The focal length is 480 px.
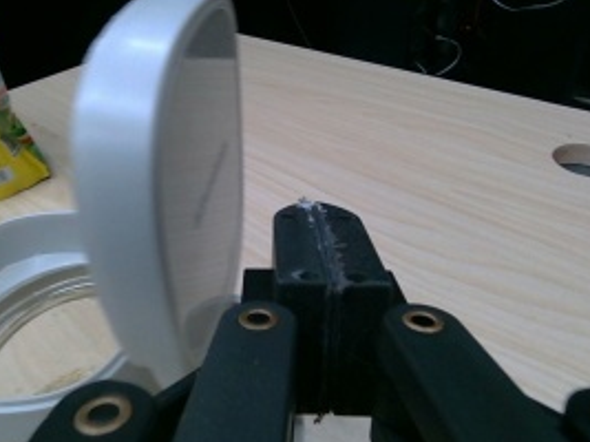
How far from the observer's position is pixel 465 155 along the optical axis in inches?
14.83

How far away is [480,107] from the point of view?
44.2 cm

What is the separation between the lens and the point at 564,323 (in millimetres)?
248

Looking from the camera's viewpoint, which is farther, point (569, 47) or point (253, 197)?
point (569, 47)

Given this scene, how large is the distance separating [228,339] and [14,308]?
0.428ft

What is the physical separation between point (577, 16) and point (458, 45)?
51.1 cm

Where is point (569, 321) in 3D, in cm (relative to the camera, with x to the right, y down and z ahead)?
(13.6, 5.0, 24.8)

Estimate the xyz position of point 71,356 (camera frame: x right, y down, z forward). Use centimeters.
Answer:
(-11.4, 6.9, 24.0)

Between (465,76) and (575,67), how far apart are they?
0.41 metres

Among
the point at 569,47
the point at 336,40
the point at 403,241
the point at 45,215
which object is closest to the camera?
the point at 45,215

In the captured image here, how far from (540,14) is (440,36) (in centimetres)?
43.4

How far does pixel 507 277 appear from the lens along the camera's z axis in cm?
27.3

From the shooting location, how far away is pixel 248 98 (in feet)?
1.58

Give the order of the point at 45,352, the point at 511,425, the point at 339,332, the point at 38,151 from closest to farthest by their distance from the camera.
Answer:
the point at 511,425 → the point at 339,332 → the point at 45,352 → the point at 38,151

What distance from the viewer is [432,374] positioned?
0.06 metres

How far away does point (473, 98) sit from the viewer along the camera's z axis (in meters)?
0.46

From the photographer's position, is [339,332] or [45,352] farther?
[45,352]

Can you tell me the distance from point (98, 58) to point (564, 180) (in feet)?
1.16

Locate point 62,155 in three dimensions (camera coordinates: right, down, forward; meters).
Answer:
(-0.203, -0.057, 0.406)

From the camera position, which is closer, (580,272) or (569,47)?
(580,272)

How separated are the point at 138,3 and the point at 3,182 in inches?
12.98

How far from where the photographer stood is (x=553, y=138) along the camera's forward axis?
0.39 m

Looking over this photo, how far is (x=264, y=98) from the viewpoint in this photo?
48.0 centimetres
